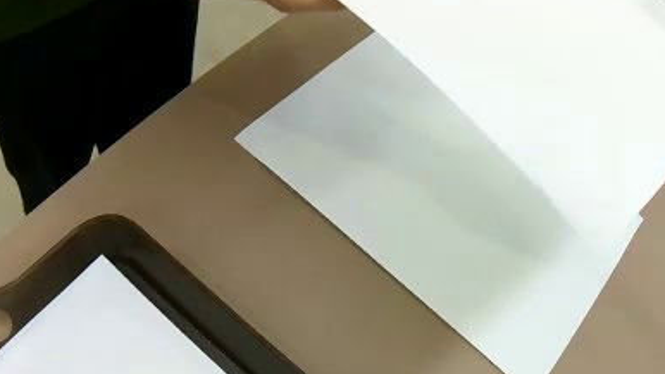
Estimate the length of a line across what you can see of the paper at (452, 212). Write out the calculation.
Real size ≈ 29.7 cm
Endpoints: (287, 97), (588, 308)
Size in the image = √((588 − 287)² + (308 − 97)²) = 368 px
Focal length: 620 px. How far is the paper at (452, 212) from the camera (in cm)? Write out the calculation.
Depth = focal length × real size / size in the image = 620 × 29.7 / 368 = 50.0 cm
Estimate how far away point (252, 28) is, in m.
1.679
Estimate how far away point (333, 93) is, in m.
0.506
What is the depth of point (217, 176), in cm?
45.4
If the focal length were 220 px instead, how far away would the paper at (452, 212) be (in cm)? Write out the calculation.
Depth = focal length × real size / size in the image = 220 × 29.7 / 368 = 17.8 cm
